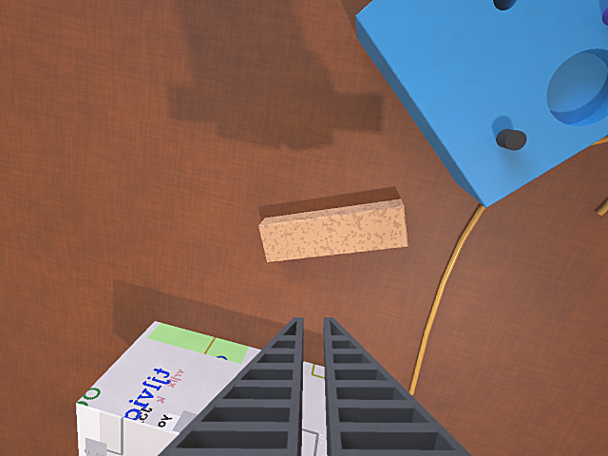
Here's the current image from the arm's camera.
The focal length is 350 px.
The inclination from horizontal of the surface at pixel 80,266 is 0°.
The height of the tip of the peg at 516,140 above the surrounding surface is 0.4 inches.
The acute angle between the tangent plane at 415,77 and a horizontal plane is 0°.
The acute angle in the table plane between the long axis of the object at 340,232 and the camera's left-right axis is 11°.
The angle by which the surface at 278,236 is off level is 0°.
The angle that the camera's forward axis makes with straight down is 21°.
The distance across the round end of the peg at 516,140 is 0.3 inches.
